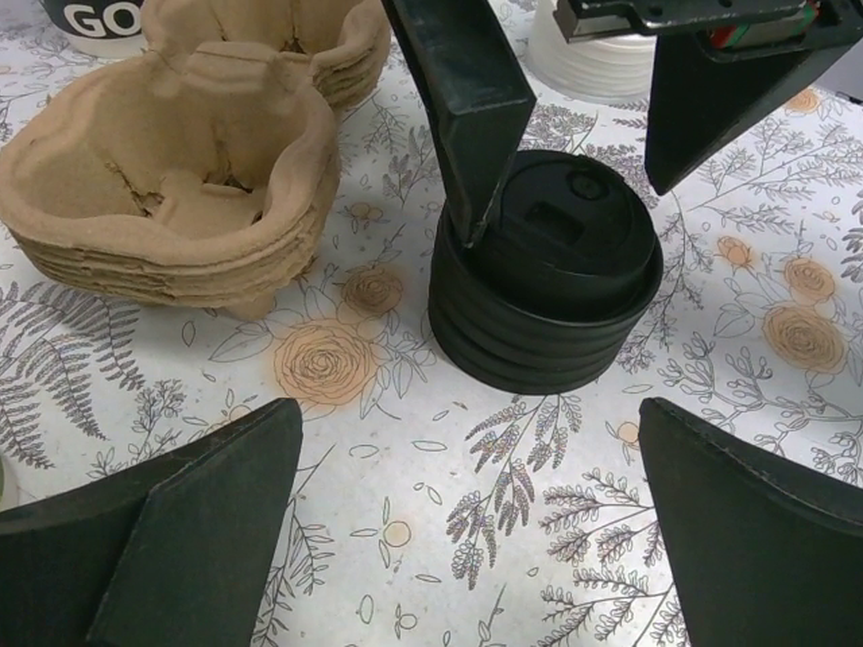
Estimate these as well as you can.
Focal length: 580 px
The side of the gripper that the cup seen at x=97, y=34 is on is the left.
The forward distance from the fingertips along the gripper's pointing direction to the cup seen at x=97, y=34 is 10.2 inches.
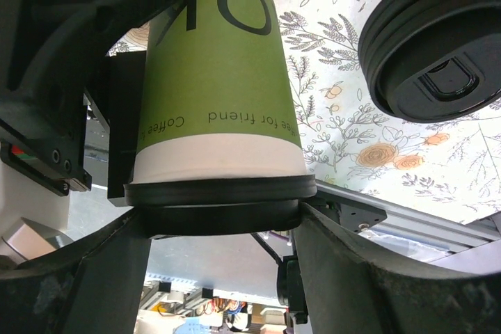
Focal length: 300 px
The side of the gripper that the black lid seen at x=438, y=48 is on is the right.
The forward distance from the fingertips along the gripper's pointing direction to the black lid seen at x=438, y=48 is 2.9 inches.
